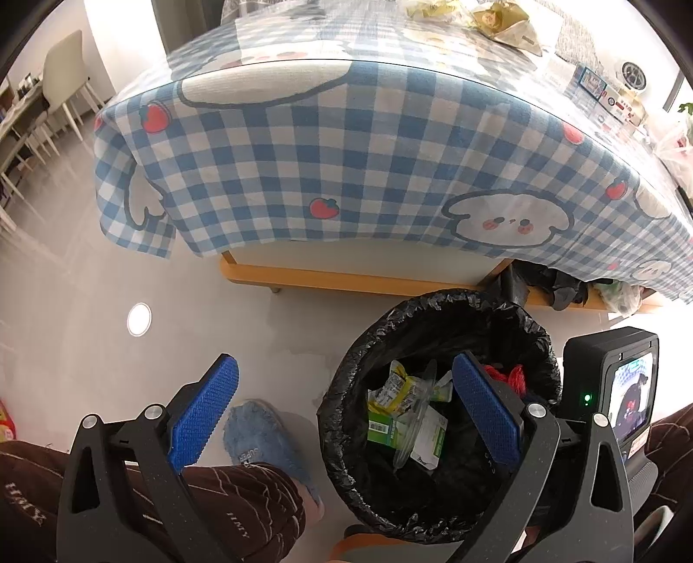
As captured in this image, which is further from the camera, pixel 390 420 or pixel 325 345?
pixel 325 345

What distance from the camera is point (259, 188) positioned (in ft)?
0.59

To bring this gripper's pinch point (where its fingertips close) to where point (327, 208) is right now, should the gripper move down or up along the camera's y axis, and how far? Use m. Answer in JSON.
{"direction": "up", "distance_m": 0.093}

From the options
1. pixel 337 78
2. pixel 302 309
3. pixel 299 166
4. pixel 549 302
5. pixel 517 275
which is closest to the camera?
pixel 337 78

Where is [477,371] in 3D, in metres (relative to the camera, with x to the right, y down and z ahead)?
(0.052, 0.034, 0.090)

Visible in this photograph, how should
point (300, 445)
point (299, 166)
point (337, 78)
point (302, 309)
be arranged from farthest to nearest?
point (302, 309)
point (300, 445)
point (299, 166)
point (337, 78)

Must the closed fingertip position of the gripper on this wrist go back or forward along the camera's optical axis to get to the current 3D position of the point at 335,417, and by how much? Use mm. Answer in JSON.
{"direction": "forward", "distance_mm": 87}

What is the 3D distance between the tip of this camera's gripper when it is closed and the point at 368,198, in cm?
11.1

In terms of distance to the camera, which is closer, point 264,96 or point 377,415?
point 264,96

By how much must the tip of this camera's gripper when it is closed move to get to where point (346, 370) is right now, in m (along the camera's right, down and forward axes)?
(0.003, 0.044, 0.106)

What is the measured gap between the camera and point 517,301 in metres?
0.34

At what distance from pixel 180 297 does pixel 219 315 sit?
12.2 cm

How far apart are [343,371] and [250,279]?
215 millimetres

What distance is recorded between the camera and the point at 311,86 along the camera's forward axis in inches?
4.22

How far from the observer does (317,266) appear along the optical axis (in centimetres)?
36.7

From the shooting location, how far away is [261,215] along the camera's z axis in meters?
0.21

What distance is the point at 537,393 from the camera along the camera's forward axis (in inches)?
9.65

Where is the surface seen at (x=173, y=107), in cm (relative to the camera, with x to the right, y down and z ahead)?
(-10.3, -10.6, 10.9)

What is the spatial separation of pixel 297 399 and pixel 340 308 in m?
0.20

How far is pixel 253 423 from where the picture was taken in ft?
1.31

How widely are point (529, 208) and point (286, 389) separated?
1.558 ft

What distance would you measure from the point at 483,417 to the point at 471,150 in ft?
0.46

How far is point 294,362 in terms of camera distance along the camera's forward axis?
49.4cm

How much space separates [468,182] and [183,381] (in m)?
0.59

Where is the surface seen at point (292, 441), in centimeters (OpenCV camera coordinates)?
(-9.4, 28.8, 42.0)

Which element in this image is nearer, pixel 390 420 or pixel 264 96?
pixel 264 96

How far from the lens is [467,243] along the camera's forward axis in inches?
8.98
